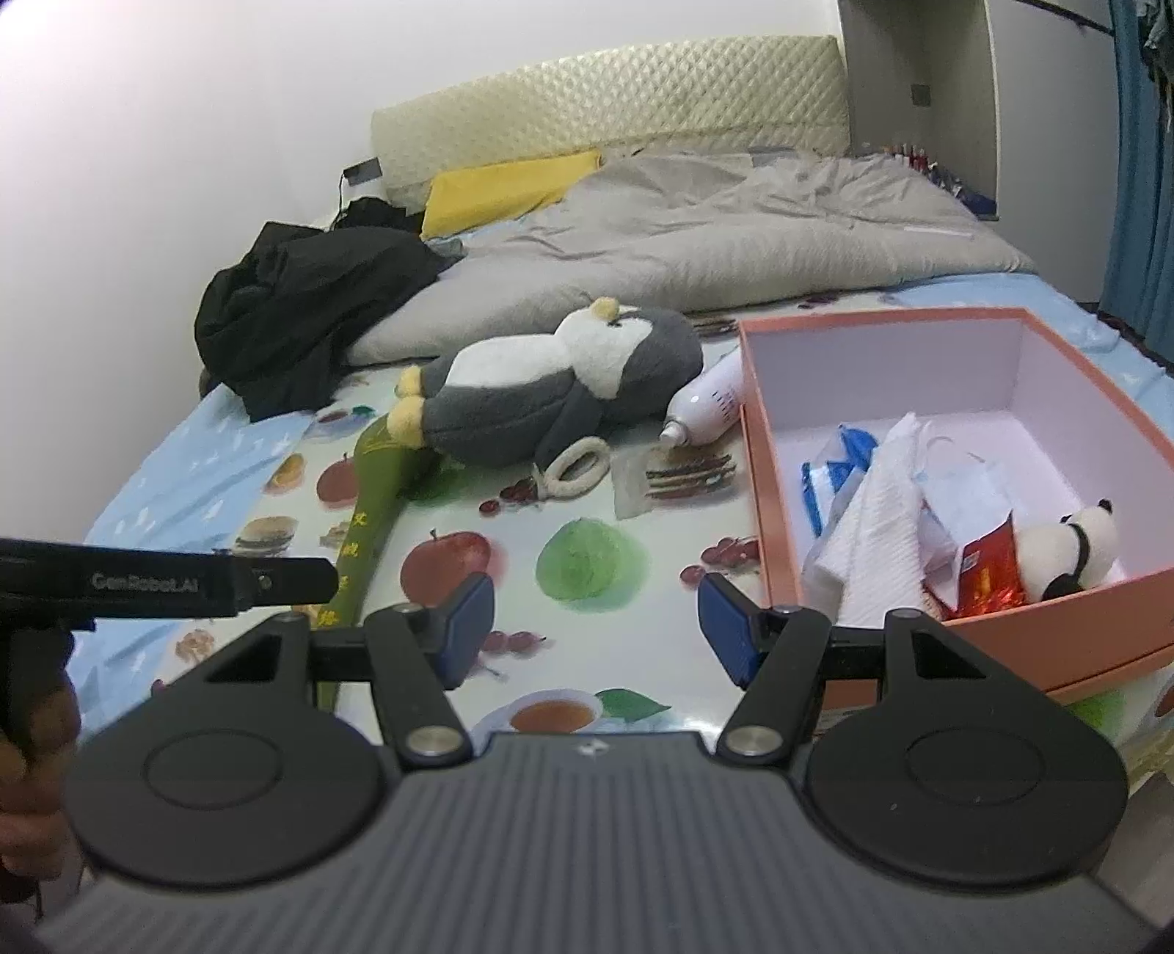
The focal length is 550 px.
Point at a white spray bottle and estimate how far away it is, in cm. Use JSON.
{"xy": [709, 408], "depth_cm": 50.0}
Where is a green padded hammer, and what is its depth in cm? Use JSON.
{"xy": [375, 492], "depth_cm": 49.8}
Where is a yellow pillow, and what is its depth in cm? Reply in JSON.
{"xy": [507, 188], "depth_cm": 169.2}
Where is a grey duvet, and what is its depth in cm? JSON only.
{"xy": [705, 235], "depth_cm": 77.6}
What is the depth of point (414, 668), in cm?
7.2
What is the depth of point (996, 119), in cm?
119.9
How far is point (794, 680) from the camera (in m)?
0.069
